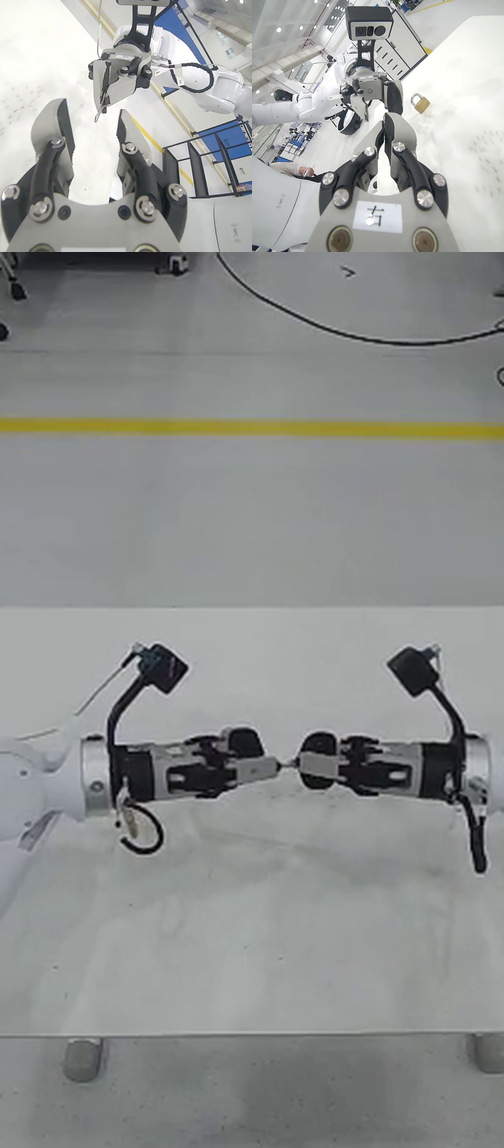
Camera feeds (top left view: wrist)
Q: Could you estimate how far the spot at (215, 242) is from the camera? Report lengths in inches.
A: roughly 13.9 in
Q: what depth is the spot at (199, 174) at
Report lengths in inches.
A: roughly 86.3 in
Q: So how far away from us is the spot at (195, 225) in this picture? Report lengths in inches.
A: roughly 15.7 in
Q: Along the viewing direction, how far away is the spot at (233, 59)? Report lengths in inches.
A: roughly 179.6 in
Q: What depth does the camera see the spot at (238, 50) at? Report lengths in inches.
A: roughly 178.9 in
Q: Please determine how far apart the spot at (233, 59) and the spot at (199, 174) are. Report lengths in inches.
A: roughly 165.5 in
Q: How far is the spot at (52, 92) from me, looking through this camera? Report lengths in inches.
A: roughly 11.8 in
